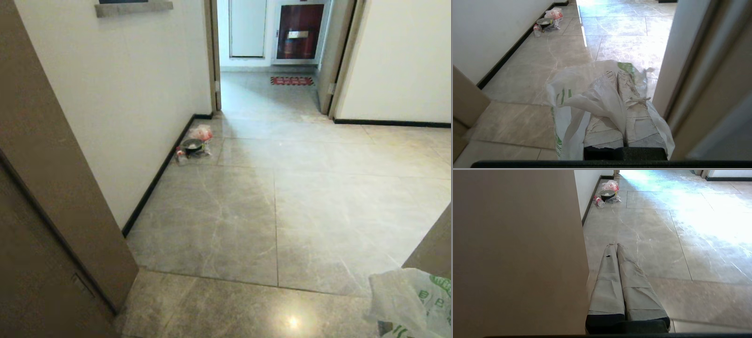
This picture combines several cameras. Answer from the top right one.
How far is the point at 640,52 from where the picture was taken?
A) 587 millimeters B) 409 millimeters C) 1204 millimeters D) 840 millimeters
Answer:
C
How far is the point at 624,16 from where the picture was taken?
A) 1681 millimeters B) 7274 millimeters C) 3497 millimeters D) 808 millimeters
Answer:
A
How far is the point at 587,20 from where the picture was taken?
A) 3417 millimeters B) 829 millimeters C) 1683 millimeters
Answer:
C
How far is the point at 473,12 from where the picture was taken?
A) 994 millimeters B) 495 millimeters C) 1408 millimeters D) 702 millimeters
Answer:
A
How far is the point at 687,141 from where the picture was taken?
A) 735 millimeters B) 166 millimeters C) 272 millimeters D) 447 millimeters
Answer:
D
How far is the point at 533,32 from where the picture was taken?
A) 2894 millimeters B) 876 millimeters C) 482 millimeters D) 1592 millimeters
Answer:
D
